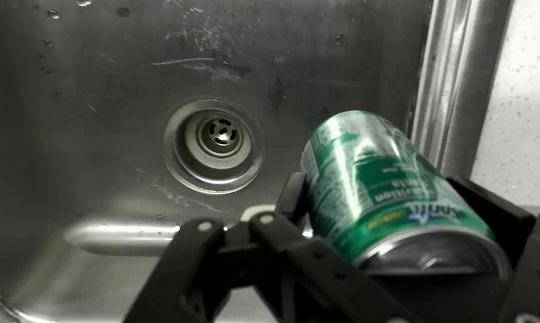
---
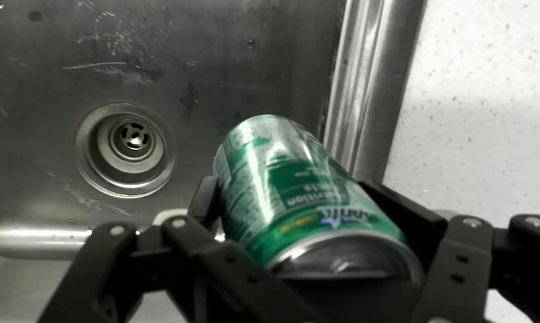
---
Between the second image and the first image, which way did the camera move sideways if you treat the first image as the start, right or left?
right
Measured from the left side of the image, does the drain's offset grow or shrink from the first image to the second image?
shrink
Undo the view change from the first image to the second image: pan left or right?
left
